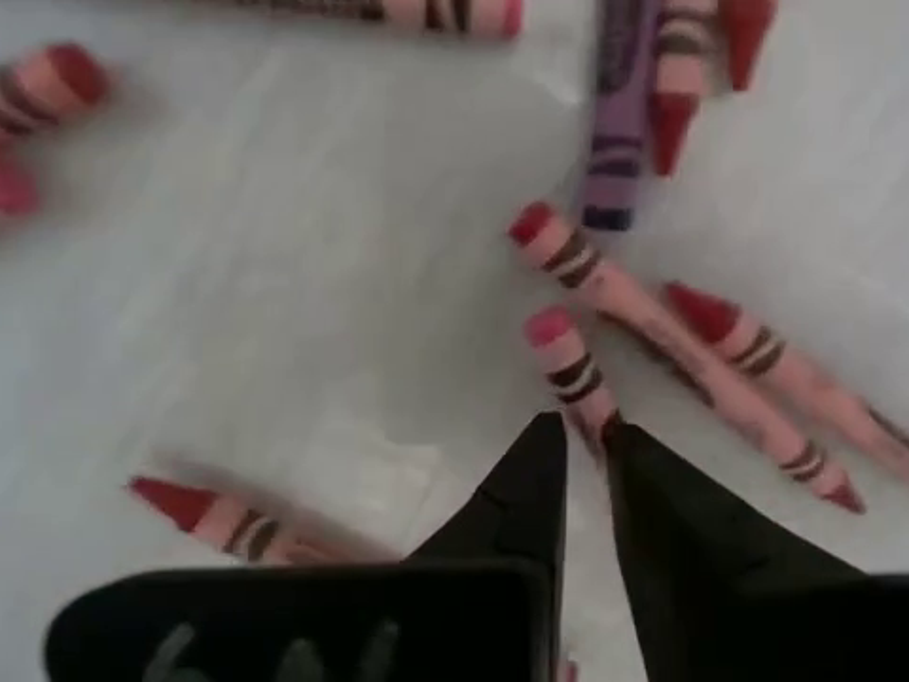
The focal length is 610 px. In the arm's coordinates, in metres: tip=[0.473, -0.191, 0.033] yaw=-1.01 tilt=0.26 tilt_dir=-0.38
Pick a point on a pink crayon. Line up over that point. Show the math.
Pink crayon: at (570, 372)
Spot straight below the gripper: (594, 437)
Error right in the picture ≈ -0.005 m
Error up in the picture ≈ 0.013 m
Picture right, in the arm's axes = (cos(yaw), sin(yaw)) = (cos(-1.01), sin(-1.01)) = (0.532, -0.847)
Picture up, in the arm's axes = (-sin(yaw), cos(yaw)) = (0.847, 0.532)
Move = error right × picture right + error up × picture up = -0.005 × (0.532, -0.847) + 0.013 × (0.847, 0.532) = (0.008, 0.011) m
New position = tip + move = (0.473, -0.191) + (0.008, 0.011) = (0.481, -0.180) m
Distance to move = √(0.008² + 0.011²) = 0.014 m
Lined up already (within 0.02 m)? 0.014 < 0.02, so yes
